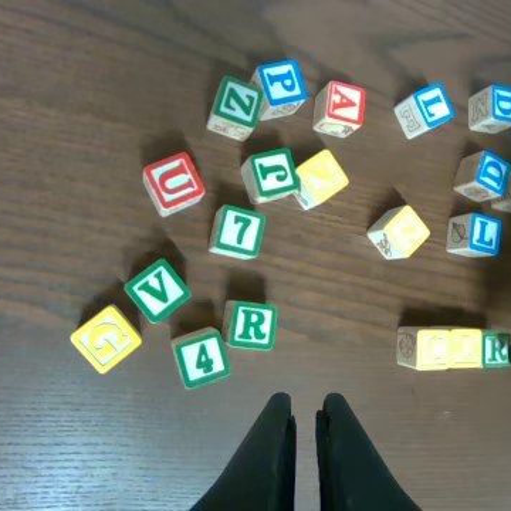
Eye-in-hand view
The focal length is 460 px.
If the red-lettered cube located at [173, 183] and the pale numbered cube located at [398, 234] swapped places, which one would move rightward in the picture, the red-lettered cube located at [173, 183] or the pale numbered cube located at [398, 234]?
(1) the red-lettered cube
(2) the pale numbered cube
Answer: (1) the red-lettered cube
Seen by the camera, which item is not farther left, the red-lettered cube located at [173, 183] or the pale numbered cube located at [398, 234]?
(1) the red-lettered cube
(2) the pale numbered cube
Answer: (2) the pale numbered cube
